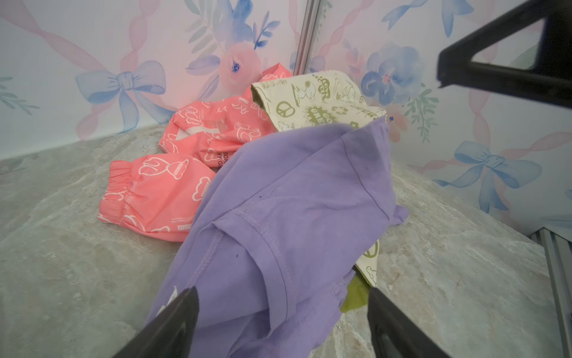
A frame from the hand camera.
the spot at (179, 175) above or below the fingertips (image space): above
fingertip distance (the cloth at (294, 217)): 11.0 centimeters
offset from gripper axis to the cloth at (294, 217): 1.5 centimeters to the right / 3.0 centimeters down
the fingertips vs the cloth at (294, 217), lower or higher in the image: lower
